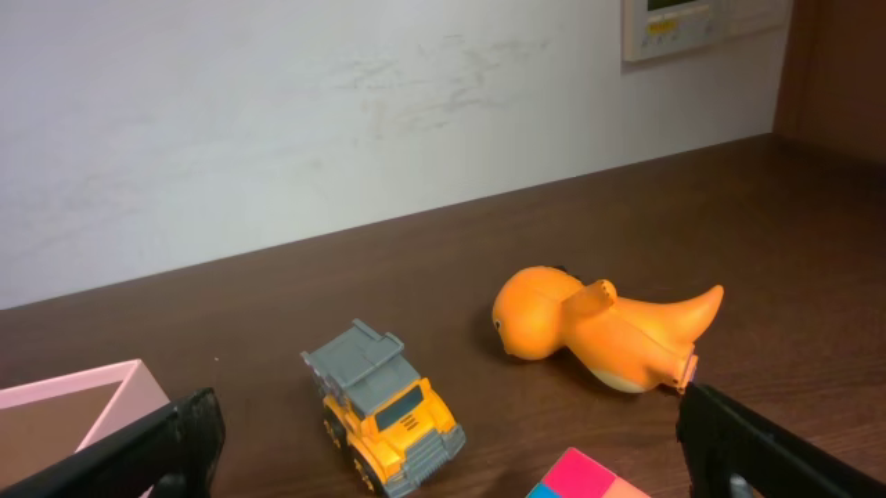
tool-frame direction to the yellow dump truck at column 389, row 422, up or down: down
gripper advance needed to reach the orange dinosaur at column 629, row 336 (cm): 15
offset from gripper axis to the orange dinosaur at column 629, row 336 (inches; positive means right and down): (+4, +4)
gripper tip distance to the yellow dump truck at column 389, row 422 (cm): 18
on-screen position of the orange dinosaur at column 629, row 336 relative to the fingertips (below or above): above
